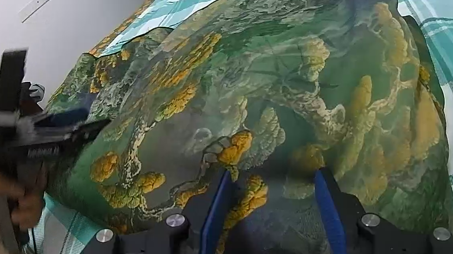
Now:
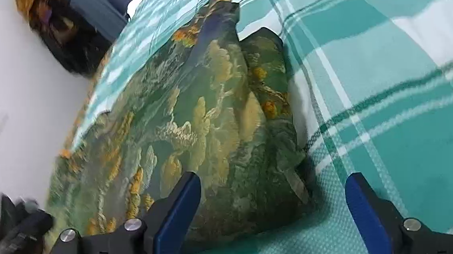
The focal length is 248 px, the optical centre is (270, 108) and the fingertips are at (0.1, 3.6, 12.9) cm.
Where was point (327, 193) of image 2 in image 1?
out of view
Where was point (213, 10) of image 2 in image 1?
out of view
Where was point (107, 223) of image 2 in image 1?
[144, 176]
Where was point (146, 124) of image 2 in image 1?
[252, 61]
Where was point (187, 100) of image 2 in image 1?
[342, 71]
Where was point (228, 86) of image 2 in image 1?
[405, 74]
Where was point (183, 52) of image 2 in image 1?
out of view
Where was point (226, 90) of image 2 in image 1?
[404, 80]
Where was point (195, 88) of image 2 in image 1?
[356, 58]
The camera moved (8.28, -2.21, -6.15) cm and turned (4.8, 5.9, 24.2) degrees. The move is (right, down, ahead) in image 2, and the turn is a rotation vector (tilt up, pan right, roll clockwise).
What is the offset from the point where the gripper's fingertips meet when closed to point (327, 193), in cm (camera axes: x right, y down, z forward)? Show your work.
Same point in image 1: out of view, so can't triangulate
Estimated depth ~ 15.5 cm
Right of the camera ~ 3.8 cm
Down from the camera ~ 5.7 cm
Offset = (right, down, depth) - fingertips = (3.8, 5.7, 15.5) - (0.1, 3.6, 12.9) = (3.7, 2.1, 2.6) cm
Between the fingers? no
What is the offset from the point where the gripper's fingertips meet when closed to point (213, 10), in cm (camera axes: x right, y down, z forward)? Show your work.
Same point in image 1: out of view, so can't triangulate
Estimated depth ~ 25.4 cm
Right of the camera ~ -6.3 cm
Down from the camera ~ -10.8 cm
Offset = (right, down, depth) - fingertips = (-6.3, -10.8, 25.4) - (0.1, 3.6, 12.9) = (-6.4, -14.4, 12.5) cm
Between the fingers? no
